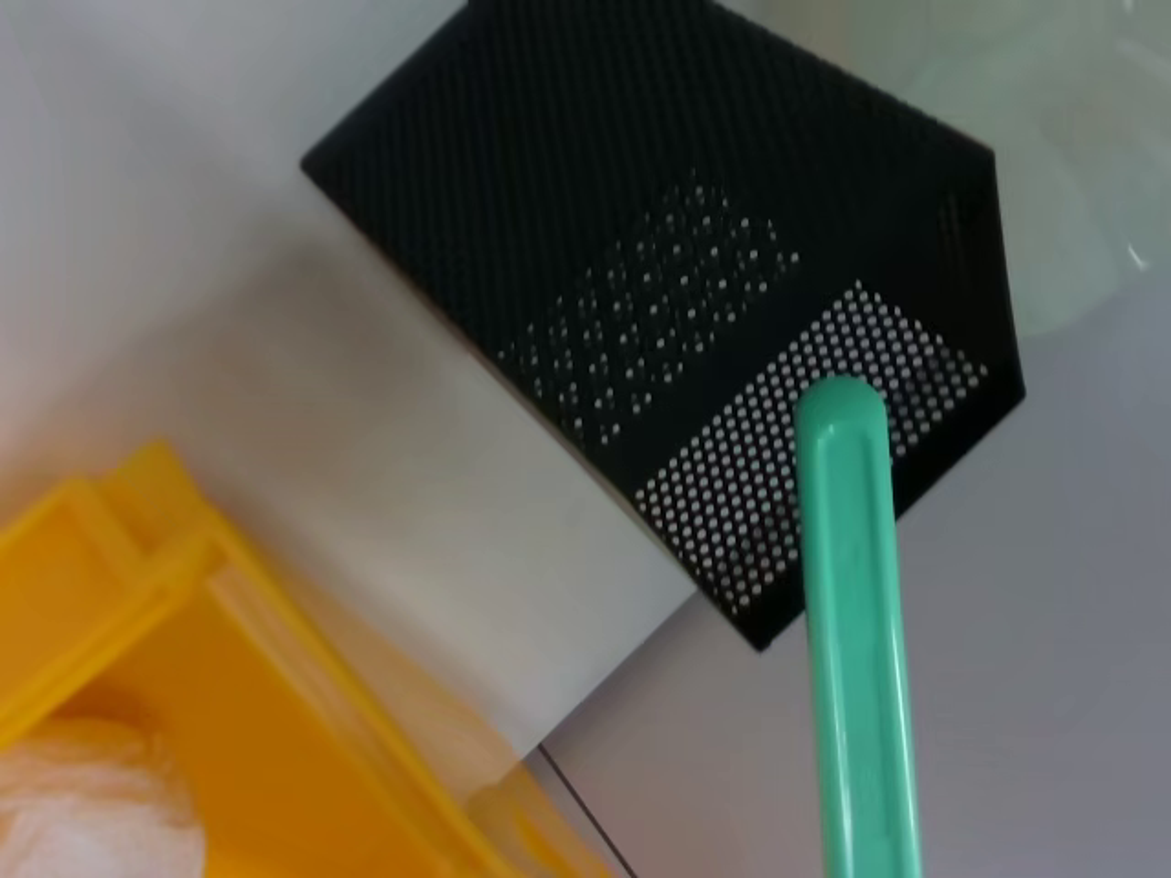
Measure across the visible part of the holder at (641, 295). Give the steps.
Real span ≈ 6.9 cm
Edge pixels: (531, 405), (869, 86)
Apparent span = √((869 − 531)² + (405 − 86)²) = 465 px
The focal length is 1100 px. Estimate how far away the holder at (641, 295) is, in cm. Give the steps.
Depth = focal length × real span ÷ apparent span = 1100 × 6.9 ÷ 465 = 16.3 cm
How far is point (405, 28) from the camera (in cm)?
21.2
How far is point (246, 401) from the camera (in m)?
0.24
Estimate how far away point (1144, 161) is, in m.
0.34
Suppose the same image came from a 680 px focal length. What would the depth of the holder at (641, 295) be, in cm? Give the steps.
Depth = focal length × real span ÷ apparent span = 680 × 6.9 ÷ 465 = 10.1 cm
